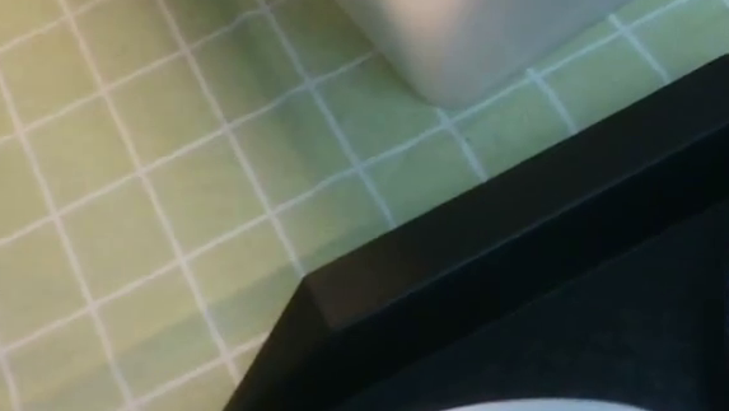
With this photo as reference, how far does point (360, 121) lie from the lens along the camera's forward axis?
0.429 meters

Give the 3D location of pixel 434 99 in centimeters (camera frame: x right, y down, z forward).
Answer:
(2.5, -3.8, 42.1)

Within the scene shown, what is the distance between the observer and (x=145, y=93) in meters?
0.459

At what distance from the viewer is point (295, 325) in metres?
0.369

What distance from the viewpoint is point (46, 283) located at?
42.6 centimetres

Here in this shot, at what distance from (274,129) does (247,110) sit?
1.5 centimetres

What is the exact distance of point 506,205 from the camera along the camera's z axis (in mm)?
371

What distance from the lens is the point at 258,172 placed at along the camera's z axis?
42.8 centimetres

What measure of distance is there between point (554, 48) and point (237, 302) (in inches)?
5.84

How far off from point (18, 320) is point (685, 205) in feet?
0.786

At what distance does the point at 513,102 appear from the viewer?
0.420 m

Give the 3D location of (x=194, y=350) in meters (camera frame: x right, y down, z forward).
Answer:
(-0.059, 0.050, 0.399)

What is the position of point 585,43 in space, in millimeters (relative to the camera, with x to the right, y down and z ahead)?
(81, -59, 426)

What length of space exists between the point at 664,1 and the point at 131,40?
0.688ft

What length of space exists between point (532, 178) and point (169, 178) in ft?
0.465

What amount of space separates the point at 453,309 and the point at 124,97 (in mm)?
170

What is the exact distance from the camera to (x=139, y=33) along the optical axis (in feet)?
1.558

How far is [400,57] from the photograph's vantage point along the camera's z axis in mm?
405
